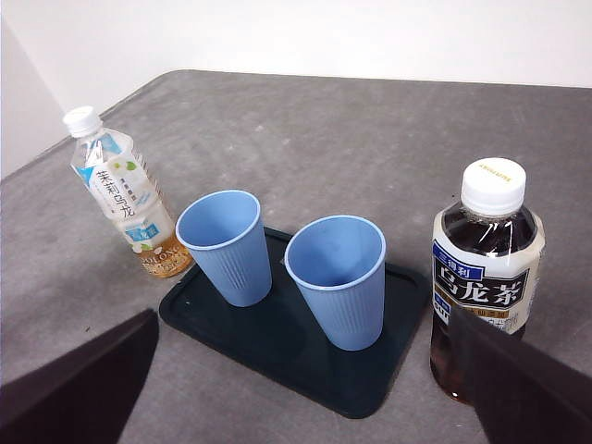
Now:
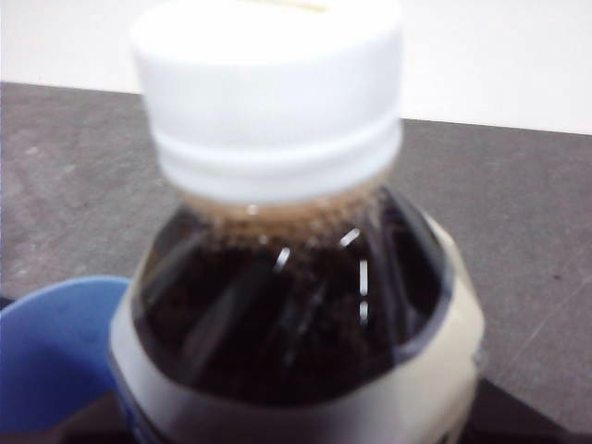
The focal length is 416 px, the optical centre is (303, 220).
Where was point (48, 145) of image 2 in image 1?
[269, 124]
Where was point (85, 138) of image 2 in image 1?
[292, 117]
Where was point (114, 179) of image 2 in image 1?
[317, 149]
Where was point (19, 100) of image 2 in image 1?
[242, 87]
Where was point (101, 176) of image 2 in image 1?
[308, 147]
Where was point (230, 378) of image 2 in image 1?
on the gripper
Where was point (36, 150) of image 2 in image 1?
[262, 127]
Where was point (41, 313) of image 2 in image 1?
[316, 231]
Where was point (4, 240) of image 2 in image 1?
[256, 192]
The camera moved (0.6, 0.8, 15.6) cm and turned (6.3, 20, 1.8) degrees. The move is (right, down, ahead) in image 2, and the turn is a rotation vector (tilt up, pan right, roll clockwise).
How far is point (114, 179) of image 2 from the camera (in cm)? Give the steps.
Same point in image 1: (317, 149)
Lens distortion: small
With the camera's turn undone = (317, 149) rotated by (-6.3, -20, -1.8) degrees = (166, 195)
Shift in x = 166 - 114 = 52 px
Pixels from centre = 166 - 303 = -137 px
Depth = (focal length * move right - pixels from centre * move ahead) / shift = (416 * 0.6 - (-137) * 15.6) / 52 = (249.6 - (-2137.2)) / 52 = 2386.8 / 52 = 45.9 cm
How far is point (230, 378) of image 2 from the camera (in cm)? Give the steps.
Same point in image 1: it moves with the camera, so can't triangulate
Estimated depth ≈ 16.0 cm
